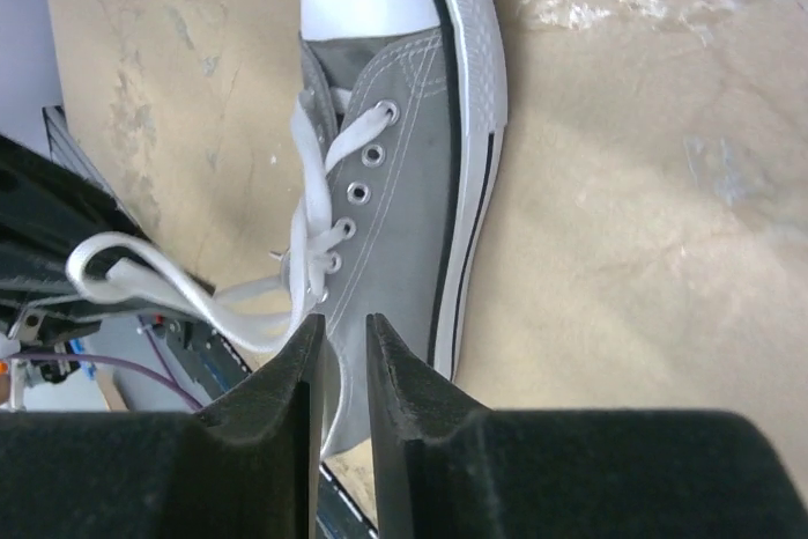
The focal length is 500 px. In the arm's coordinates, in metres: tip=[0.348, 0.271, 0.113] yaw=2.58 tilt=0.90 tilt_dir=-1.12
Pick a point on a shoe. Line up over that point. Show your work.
Shoe: at (400, 110)
Going straight down, the gripper lands at: (522, 230)
Offset right in the picture ≈ -0.034 m
Offset up in the picture ≈ 0.050 m
Picture right, in the arm's axes = (cos(yaw), sin(yaw)) = (cos(2.58), sin(2.58)) = (-0.846, 0.533)
Picture up, in the arm's axes = (-sin(yaw), cos(yaw)) = (-0.533, -0.846)
Move = offset right × picture right + offset up × picture up = -0.034 × (-0.846, 0.533) + 0.050 × (-0.533, -0.846) = (0.002, -0.060) m
Target = tip + move = (0.348, 0.271) + (0.002, -0.060) = (0.350, 0.211) m
Length of the move = √(0.002² + (-0.060)²) = 0.060 m
Lined up to begin with (within 0.02 m)? 0.060 ≥ 0.02, so no
